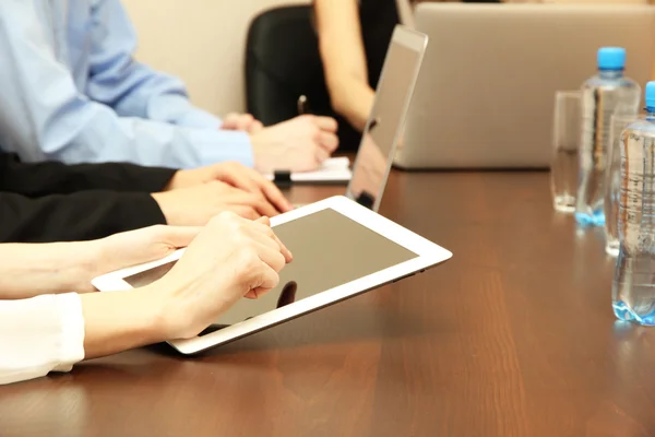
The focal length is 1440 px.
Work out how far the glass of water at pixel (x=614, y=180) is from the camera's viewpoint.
Approximately 1.39 meters
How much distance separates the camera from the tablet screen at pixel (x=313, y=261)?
Approximately 1.23 meters
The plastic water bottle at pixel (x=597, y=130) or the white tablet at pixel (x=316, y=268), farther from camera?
The plastic water bottle
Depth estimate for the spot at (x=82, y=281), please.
Approximately 1.26 meters
